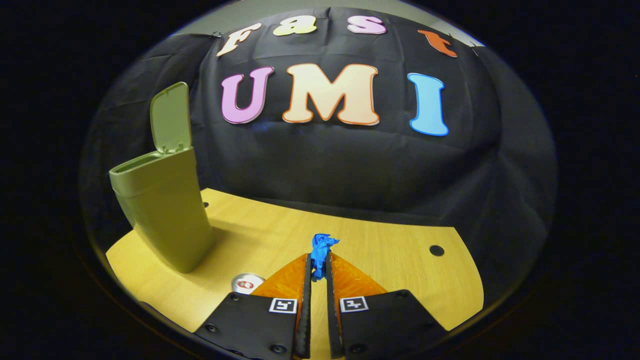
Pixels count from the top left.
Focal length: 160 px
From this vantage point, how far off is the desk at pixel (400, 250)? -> Approximately 367 millimeters
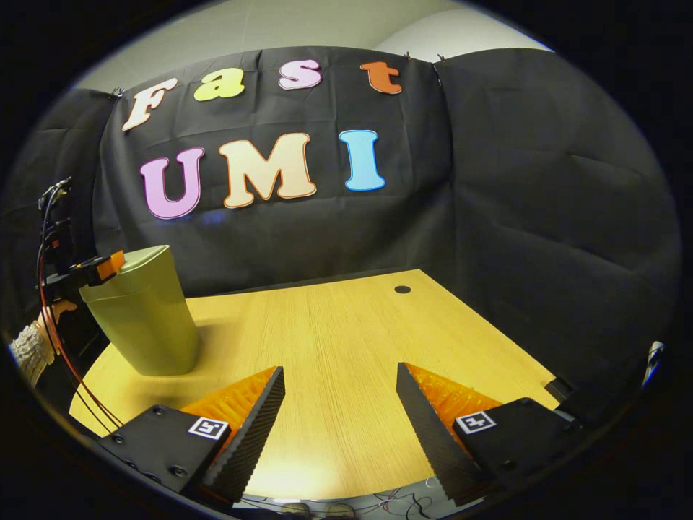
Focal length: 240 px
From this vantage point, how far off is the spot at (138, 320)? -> Approximately 294 millimeters
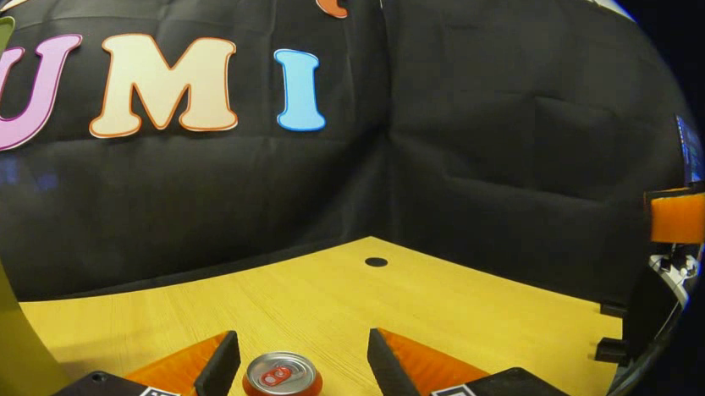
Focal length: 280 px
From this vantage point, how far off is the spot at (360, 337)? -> Approximately 338 millimeters
